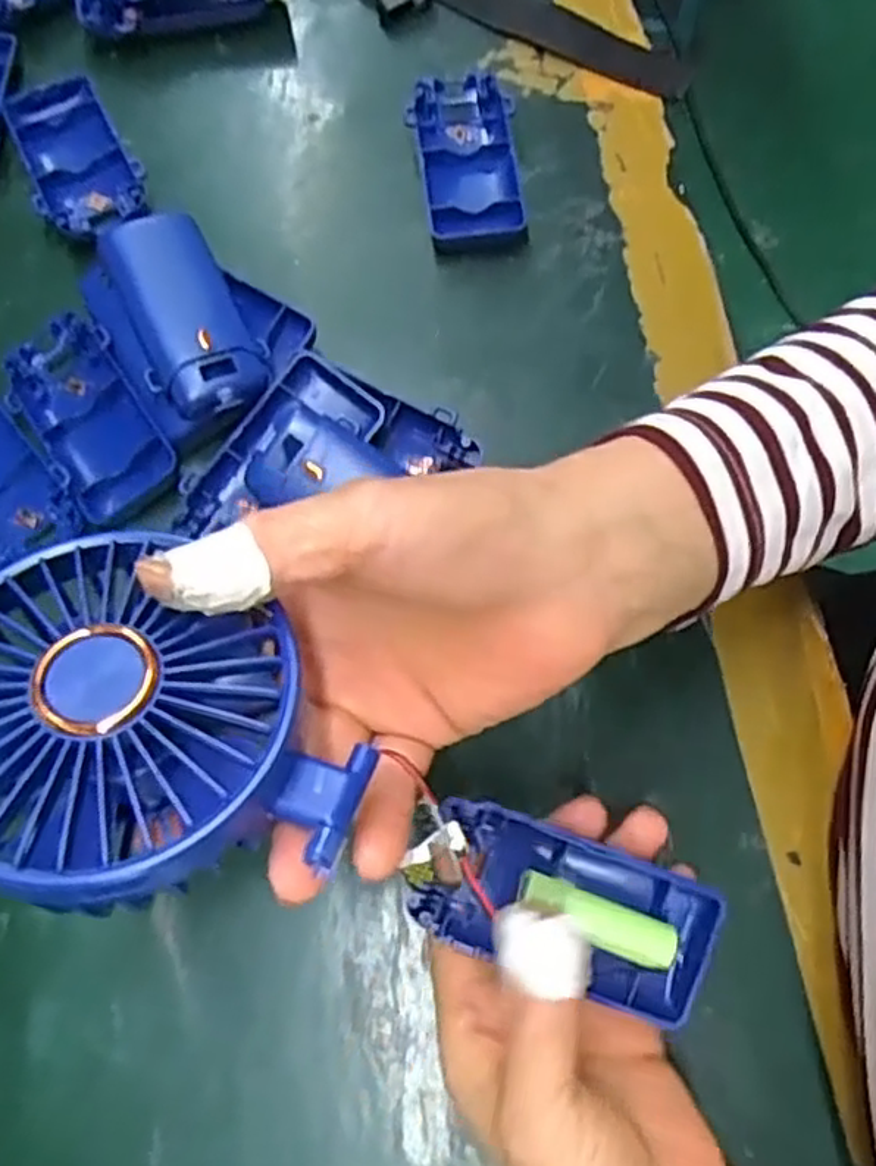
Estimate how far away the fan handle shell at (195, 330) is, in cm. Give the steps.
Edges: (140, 218), (230, 409)
Physical size ≈ 9.0 cm
Size in the image = sqrt((230 - 140)^2 + (409 - 218)^2) = 211 px
Focal length ≈ 900 px
Depth = focal length * physical size / size in the image = 900 * 9.0 / 211 = 38.4 cm
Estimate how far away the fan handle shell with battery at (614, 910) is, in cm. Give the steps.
Edges: (411, 848), (707, 963)
Physical size ≈ 9.7 cm
Size in the image = sqrt((707 - 411)^2 + (963 - 848)^2) = 318 px
Depth = focal length * physical size / size in the image = 900 * 9.7 / 318 = 27.5 cm
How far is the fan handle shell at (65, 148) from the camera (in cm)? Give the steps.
Edges: (23, 92), (94, 236)
Physical size ≈ 7.6 cm
Size in the image = sqrt((94 - 23)^2 + (236 - 92)^2) = 161 px
Depth = focal length * physical size / size in the image = 900 * 7.6 / 161 = 42.5 cm
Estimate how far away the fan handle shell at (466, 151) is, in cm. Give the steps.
Edges: (439, 78), (465, 251)
Physical size ≈ 8.2 cm
Size in the image = sqrt((465 - 439)^2 + (251 - 78)^2) = 175 px
Depth = focal length * physical size / size in the image = 900 * 8.2 / 175 = 42.2 cm
